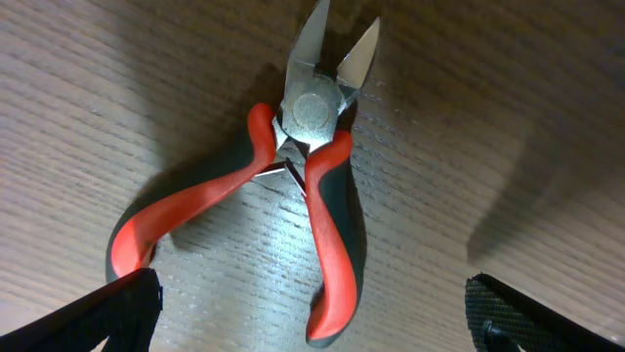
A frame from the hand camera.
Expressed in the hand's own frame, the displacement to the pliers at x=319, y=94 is 0.2 centimetres to the right, 5.8 centimetres up and 0.0 centimetres forward.
